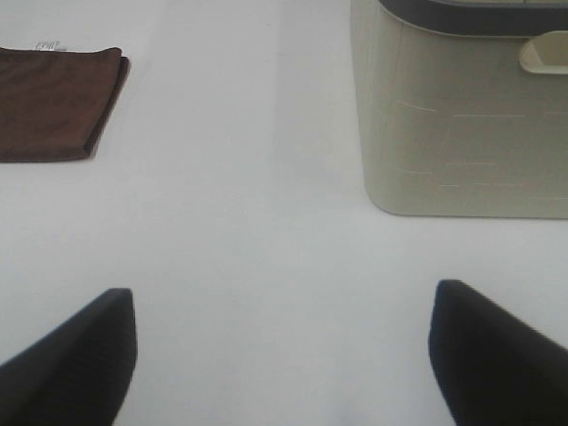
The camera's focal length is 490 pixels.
Prompt: What's the depth of the surface at [318, 372] in this frame? Report lengths in centimeters.
Response: 35.0

Prompt: Judging from the image, how far is the surface at [318, 372] from the surface at [309, 275]? Report lengths in centimeters.
Response: 7.8

Prompt: Tell me the depth offset from the surface at [406, 106] to the surface at [116, 213]. Report lengths in centimeters.
Response: 11.0

Prompt: Is the gap between the camera and the surface at [7, 285] smaller than 20 cm? (yes/no)
Response: No

Prompt: Are the camera and the surface at [363, 333] separated by more than 16 cm? (yes/no)
Response: Yes

Prompt: For this image, determine the depth of the surface at [309, 275]. Report lengths in centimeters.
Response: 39.8

Prompt: How far is the surface at [379, 205] from where the picture was taken? Report lengths in centimeters.
Response: 43.1

